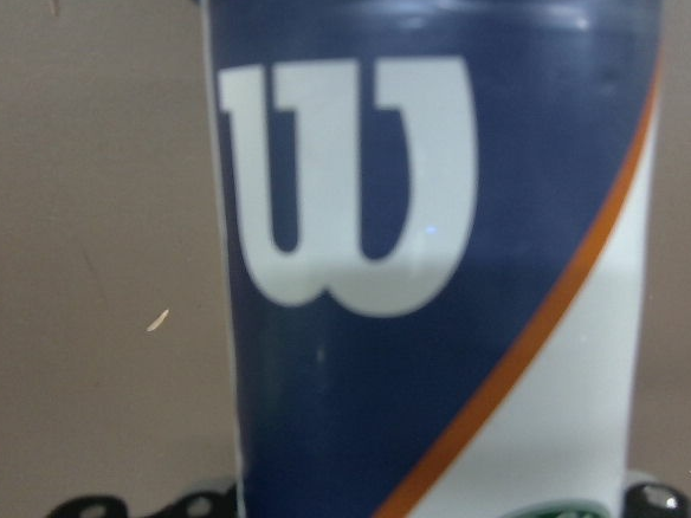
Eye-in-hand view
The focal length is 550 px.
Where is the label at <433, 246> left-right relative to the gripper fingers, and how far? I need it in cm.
1.1 cm to the right.
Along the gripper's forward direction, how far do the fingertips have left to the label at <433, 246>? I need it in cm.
3.1 cm.
